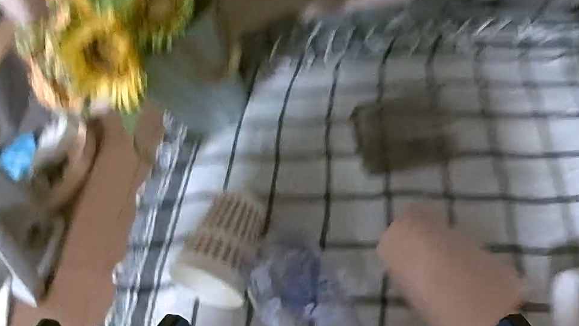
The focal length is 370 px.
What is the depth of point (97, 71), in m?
0.27
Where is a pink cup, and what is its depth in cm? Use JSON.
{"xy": [454, 286], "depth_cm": 23.3}
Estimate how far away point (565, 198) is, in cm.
31.0
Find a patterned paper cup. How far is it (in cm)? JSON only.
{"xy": [220, 247], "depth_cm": 29.6}
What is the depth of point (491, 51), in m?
0.42
